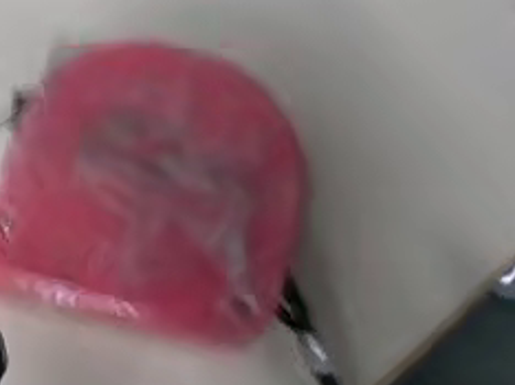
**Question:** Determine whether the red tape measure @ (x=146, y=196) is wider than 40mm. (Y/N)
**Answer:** Y

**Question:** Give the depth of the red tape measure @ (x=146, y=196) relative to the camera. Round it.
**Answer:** Roughly 0.16m from the viewpoint.

